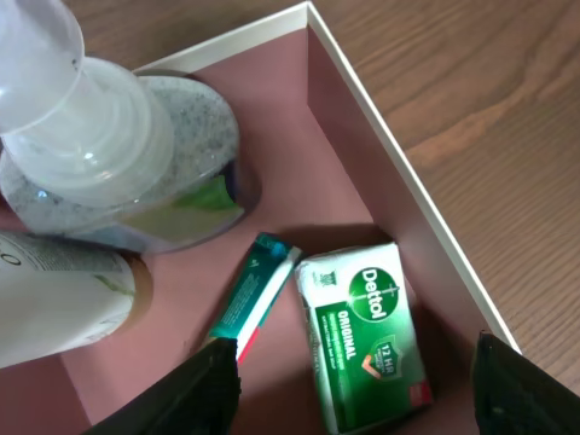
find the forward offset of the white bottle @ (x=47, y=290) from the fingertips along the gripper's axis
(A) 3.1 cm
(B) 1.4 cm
(A) 3.1 cm
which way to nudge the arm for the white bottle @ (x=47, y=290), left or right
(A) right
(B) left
(B) left
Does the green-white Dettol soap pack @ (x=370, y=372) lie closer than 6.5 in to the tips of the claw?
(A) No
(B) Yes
(B) Yes
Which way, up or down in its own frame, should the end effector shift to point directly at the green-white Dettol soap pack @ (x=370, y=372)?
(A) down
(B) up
(A) down
